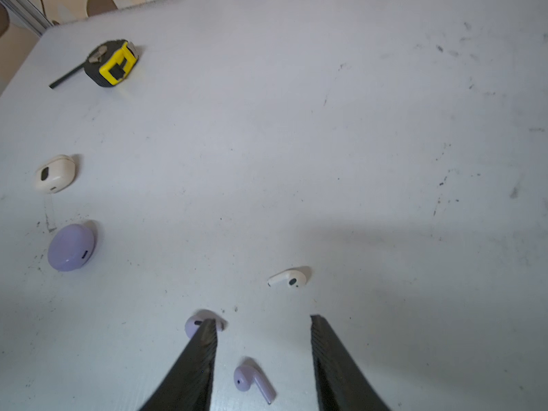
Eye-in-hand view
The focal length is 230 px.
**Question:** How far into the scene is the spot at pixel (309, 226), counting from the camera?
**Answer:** 20.9 cm

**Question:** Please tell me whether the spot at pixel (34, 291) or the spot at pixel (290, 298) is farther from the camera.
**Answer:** the spot at pixel (34, 291)

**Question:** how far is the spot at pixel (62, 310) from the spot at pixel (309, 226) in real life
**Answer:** 27.4 cm

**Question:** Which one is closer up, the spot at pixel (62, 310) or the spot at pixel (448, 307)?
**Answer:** the spot at pixel (448, 307)

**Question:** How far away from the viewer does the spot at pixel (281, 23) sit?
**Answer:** 32.5 cm

